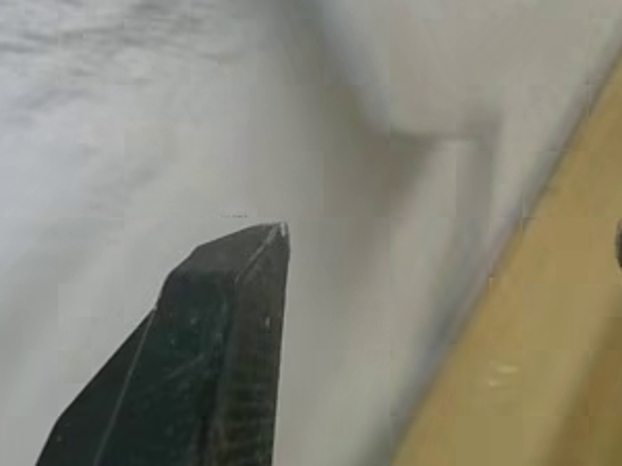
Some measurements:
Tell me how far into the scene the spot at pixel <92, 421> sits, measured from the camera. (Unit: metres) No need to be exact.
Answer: The spot at pixel <92, 421> sits about 0.07 m away.
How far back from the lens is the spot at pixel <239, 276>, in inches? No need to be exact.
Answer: That's 3 in.
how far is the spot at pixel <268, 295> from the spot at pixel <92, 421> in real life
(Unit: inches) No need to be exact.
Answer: roughly 1 in
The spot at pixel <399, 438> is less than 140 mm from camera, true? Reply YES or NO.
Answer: NO
